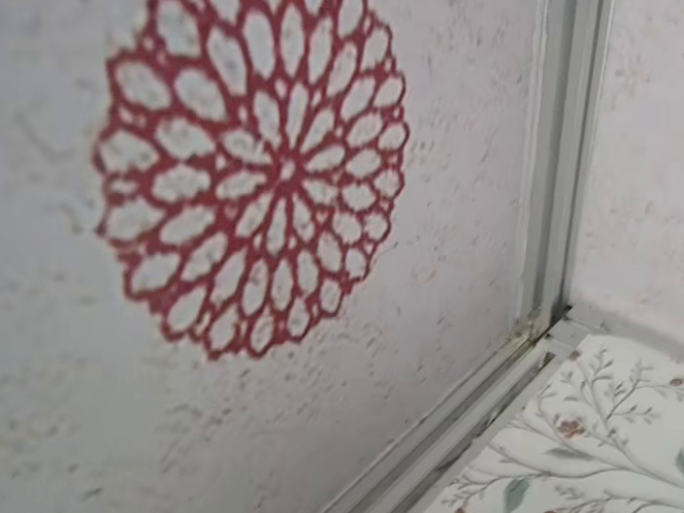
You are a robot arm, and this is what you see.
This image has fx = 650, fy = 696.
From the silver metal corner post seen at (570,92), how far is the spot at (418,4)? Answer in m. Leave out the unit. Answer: 0.157
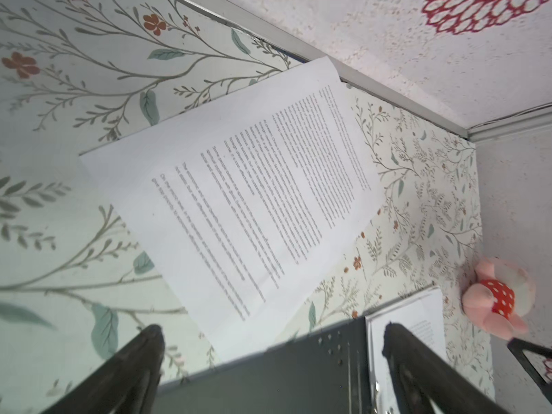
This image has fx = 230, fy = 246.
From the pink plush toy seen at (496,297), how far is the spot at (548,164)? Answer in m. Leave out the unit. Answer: 0.339
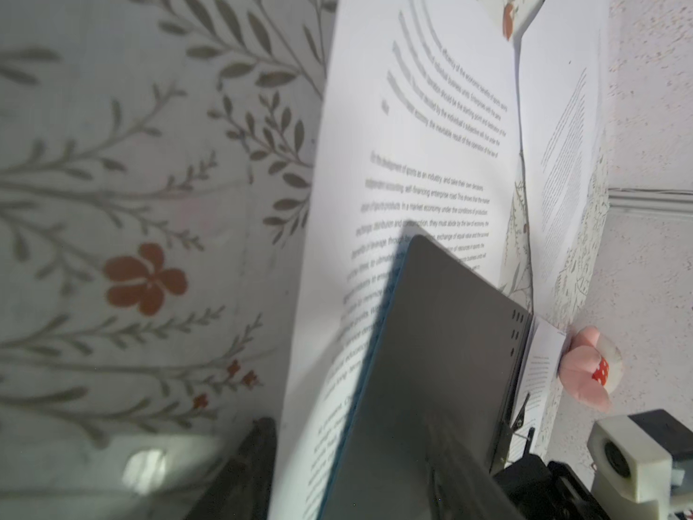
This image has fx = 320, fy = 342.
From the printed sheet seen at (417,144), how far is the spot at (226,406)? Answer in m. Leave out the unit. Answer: 0.104
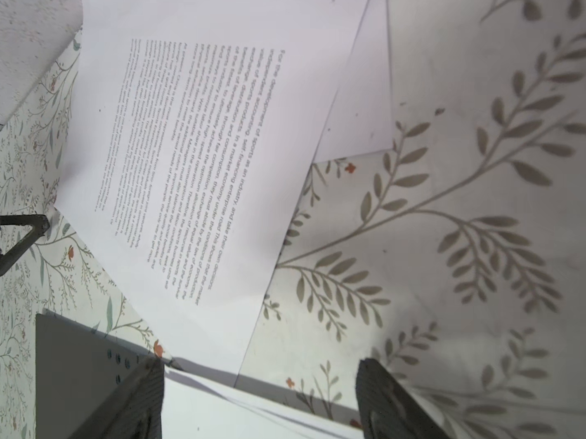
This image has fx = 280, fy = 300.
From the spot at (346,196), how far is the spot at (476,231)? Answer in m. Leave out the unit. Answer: 0.044
